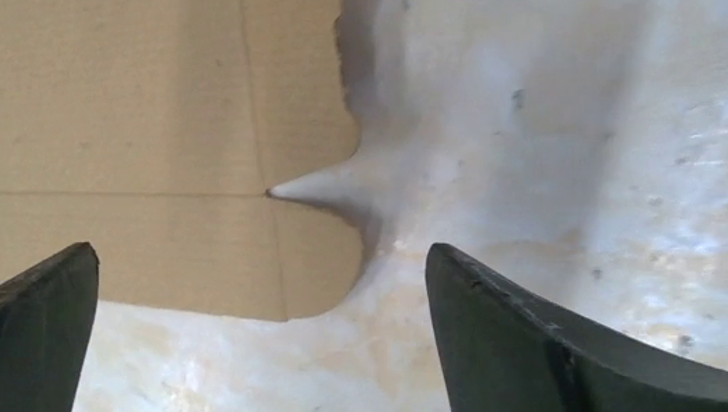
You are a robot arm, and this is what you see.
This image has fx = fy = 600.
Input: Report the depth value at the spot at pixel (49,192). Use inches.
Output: 10.0 in.
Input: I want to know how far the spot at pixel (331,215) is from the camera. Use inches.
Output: 8.4 in.
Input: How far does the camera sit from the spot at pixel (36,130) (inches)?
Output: 9.7 in.
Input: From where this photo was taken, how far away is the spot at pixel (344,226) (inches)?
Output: 8.4 in.
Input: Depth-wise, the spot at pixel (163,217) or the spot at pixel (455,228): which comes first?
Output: The spot at pixel (455,228).
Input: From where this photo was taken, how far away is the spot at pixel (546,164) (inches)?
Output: 7.3 in.
